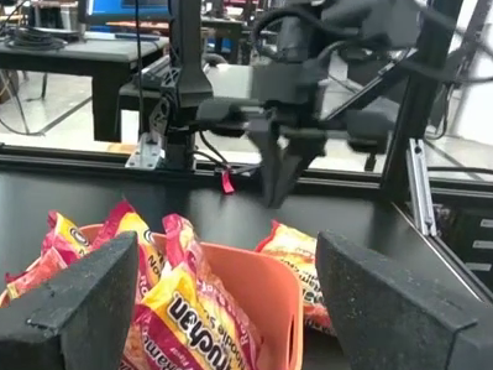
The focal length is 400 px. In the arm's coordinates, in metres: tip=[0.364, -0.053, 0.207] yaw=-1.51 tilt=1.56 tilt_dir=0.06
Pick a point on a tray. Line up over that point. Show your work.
Tray: at (282, 311)
Where the gripper would land: below the image
Error right in the image ~ 0.077 m
Error up in the image ~ 0.174 m
Image right, in the arm's axes = (cos(yaw), sin(yaw)) = (cos(-1.51), sin(-1.51)) = (0.061, -0.998)
Image up, in the arm's axes = (-sin(yaw), cos(yaw)) = (0.998, 0.061)
Move = error right * image right + error up * image up = 0.077 * (0.061, -0.998) + 0.174 * (0.998, 0.061) = (0.178, -0.066) m
Goal = tip + move = (0.364, -0.053) + (0.178, -0.066) = (0.542, -0.119) m
Length of the move = sqrt(0.178**2 + (-0.066)**2) = 0.190 m
Lined up before moving (within 0.02 m)? 0.190 >= 0.02, so no
